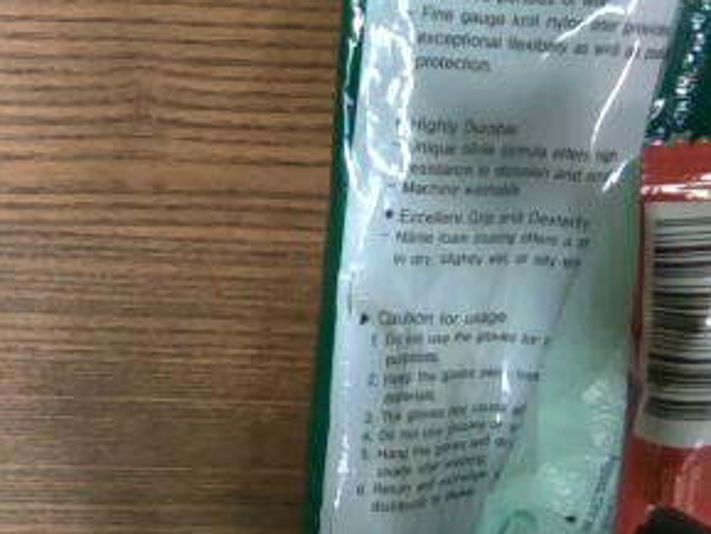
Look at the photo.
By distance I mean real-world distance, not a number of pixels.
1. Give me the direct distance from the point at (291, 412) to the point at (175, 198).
Somewhere around 0.048 meters.
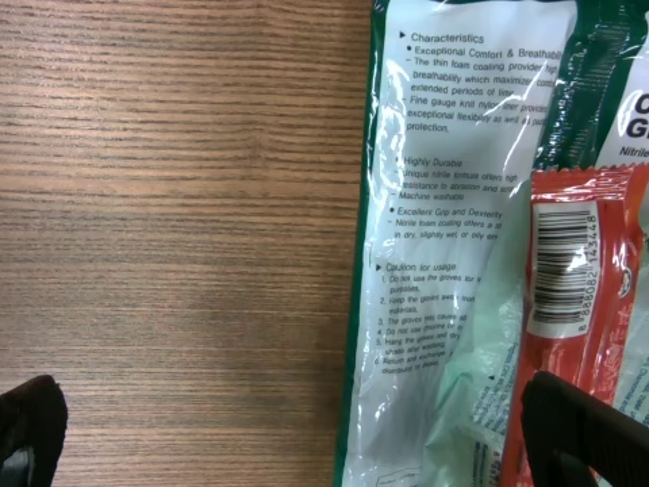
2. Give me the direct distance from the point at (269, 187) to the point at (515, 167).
Somewhere around 0.076 meters.
